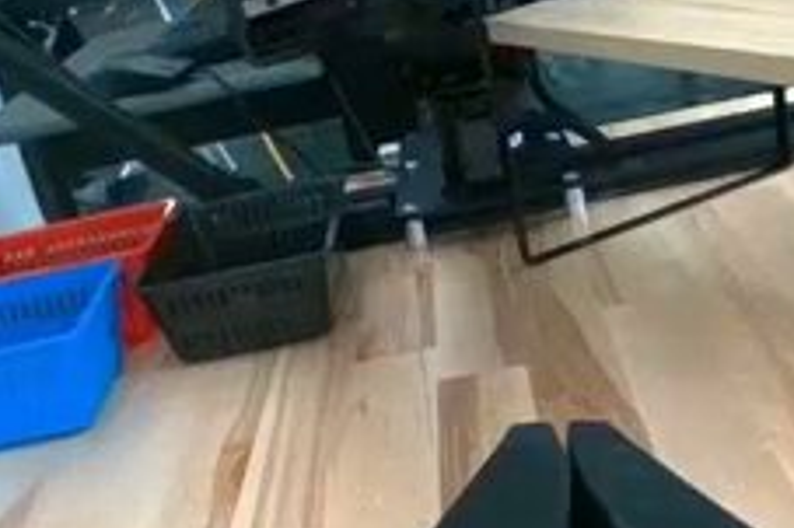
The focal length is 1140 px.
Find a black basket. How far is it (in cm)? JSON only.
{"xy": [243, 274], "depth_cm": 61.2}
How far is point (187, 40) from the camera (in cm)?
119.7
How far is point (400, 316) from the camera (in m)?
0.641
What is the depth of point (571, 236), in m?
0.705
